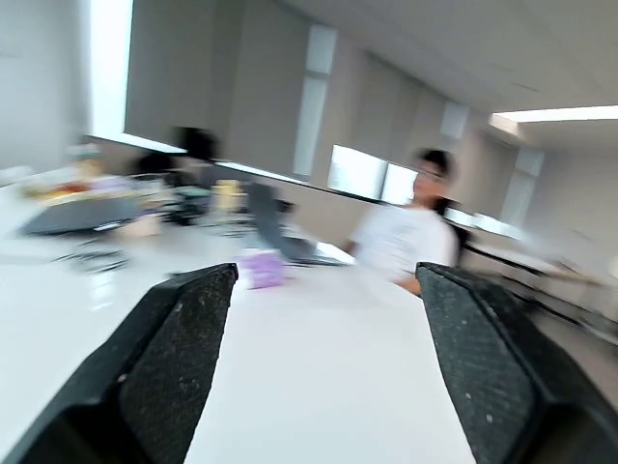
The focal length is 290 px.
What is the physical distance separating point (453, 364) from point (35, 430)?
0.08 m

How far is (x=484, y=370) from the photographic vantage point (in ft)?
0.20

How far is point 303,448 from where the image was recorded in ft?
0.99

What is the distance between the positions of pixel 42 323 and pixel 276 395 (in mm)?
317

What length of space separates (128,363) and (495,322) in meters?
0.07

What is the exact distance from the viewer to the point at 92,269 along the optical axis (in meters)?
0.56

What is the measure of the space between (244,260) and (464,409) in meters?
0.63

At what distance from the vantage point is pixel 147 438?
0.05 metres

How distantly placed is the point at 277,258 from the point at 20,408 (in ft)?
1.62

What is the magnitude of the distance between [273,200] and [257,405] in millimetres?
670

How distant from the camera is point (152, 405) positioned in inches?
2.21

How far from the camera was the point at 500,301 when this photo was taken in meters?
0.07

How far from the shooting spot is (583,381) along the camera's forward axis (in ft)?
0.15

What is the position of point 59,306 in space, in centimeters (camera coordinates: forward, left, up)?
(42.0, 37.4, -8.0)

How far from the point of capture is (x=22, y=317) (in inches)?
14.83

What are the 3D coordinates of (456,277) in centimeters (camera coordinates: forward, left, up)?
(7.6, -3.5, -0.7)

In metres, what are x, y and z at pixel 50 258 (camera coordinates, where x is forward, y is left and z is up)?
(0.553, 0.508, -0.014)

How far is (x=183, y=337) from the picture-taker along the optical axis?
68 millimetres
